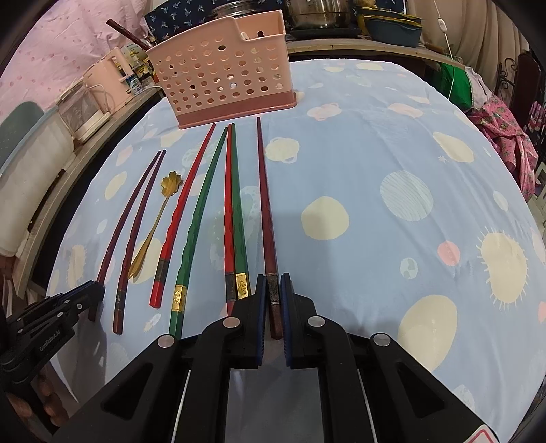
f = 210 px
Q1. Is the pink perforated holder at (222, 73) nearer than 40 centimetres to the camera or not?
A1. yes

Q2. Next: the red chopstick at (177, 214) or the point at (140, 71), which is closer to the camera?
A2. red chopstick at (177, 214)

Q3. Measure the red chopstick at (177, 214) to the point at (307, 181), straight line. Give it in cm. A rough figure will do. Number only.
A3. 12

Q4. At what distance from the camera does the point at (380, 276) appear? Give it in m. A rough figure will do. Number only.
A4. 0.11

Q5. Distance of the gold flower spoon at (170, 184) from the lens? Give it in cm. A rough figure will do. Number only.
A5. 20

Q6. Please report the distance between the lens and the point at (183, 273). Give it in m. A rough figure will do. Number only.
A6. 0.14

